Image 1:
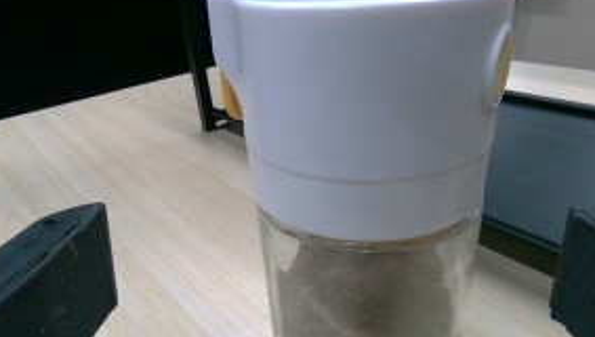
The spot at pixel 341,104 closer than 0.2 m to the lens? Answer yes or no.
Yes.
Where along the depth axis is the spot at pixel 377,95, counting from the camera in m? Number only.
0.092
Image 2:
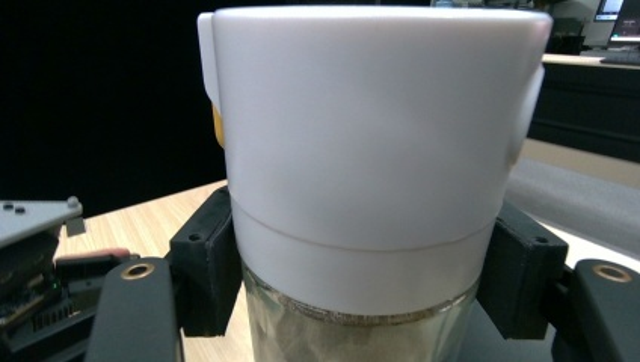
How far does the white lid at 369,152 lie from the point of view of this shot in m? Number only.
0.050
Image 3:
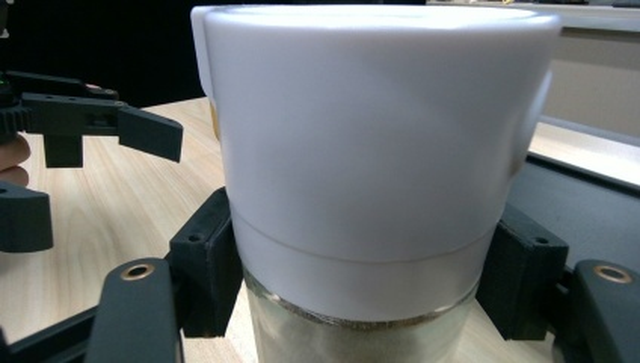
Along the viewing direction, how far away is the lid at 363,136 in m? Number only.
0.047
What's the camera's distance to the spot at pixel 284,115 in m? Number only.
0.049
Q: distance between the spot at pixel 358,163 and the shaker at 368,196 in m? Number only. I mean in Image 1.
0.009
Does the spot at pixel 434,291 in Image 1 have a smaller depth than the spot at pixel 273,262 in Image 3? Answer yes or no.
No.
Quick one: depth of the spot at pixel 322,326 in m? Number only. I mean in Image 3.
0.066
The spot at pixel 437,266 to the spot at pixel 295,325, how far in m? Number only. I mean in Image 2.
0.032
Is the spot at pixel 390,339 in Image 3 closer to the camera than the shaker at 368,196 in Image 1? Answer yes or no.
Yes.
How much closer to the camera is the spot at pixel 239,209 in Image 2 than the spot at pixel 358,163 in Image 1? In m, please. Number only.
0.030
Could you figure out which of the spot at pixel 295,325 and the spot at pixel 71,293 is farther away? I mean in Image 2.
spot at pixel 71,293
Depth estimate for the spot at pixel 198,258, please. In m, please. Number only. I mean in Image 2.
0.071
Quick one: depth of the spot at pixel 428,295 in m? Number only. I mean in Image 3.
0.064
